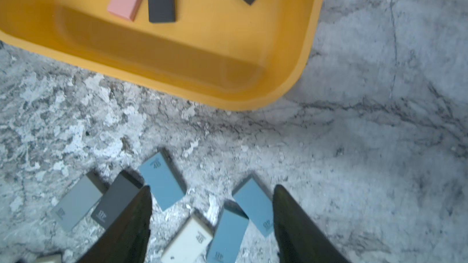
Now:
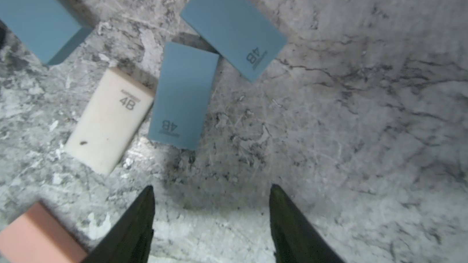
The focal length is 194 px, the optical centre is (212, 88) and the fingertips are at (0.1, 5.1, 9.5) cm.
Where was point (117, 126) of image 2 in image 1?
[191, 251]
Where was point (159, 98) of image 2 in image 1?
[215, 239]
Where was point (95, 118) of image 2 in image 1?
[181, 245]
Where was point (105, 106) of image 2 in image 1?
[187, 239]
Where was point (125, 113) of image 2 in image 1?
[197, 244]
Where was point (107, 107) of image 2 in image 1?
[188, 240]
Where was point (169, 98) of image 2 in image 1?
[220, 240]
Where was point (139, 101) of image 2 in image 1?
[205, 239]
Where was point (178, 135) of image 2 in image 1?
[223, 262]
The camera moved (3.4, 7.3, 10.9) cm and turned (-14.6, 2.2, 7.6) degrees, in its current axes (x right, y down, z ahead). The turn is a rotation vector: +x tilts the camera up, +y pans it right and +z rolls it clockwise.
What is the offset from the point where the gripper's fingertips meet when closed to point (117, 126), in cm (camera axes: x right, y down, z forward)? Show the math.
Match in image 1: (191, 251)
Lens distortion: small
Corrected for the turn = (191, 251) rotated by (14.6, -2.2, -7.6) degrees = (203, 182)
Disparity in x = 203 − 117 = 86 px
Pixels from centre = 203 − 212 = -9 px
Depth = (focal length × move right − pixels from centre × move ahead) ÷ disparity = (194 × 3.4 − (-9) × 10.9) ÷ 86 = (659.6 − (-98.1)) ÷ 86 = 757.7 ÷ 86 = 8.8 cm
Right of the camera = (x − centre x) × depth ÷ focal length = (117 − 212) × 8.8 ÷ 194 = -4.3 cm
Down from the camera = (y − centre y) × depth ÷ focal length = (126 − 88) × 8.8 ÷ 194 = 1.7 cm
From the fingertips = (right, down, depth) − fingertips = (-4.3, 1.7, 8.8) − (0.1, 5.1, 9.5) = (-4.4, -3.4, -0.7) cm
Between the fingers? no
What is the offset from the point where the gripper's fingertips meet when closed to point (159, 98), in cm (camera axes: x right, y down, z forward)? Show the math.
Match in image 1: (215, 239)
Lens distortion: small, but non-square pixels can throw off triangulation
Depth by eye ≈ 9.1 cm
Right of the camera = (x − centre x) × depth ÷ focal length = (159 − 212) × 9.1 ÷ 194 = -2.5 cm
Down from the camera = (y − centre y) × depth ÷ focal length = (98 − 88) × 9.1 ÷ 194 = 0.5 cm
From the fingertips = (right, down, depth) − fingertips = (-2.5, 0.5, 9.1) − (0.1, 5.1, 9.5) = (-2.6, -4.6, -0.4) cm
Between the fingers? no
